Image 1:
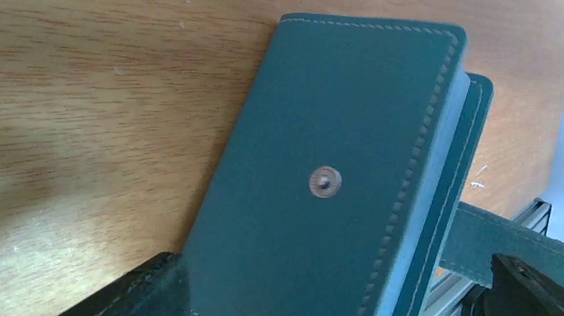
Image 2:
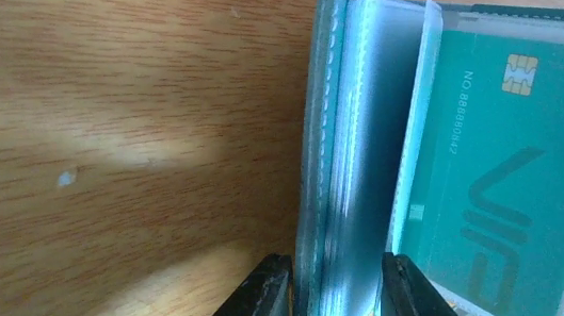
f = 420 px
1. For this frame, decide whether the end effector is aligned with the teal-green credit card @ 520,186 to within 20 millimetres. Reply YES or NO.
NO
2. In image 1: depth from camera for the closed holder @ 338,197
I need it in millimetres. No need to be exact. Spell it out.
one hundred fourteen millimetres
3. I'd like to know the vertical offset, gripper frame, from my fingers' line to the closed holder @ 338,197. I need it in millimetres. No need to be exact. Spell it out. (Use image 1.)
up six millimetres
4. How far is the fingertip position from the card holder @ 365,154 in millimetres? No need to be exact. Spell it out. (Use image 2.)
twenty-nine millimetres
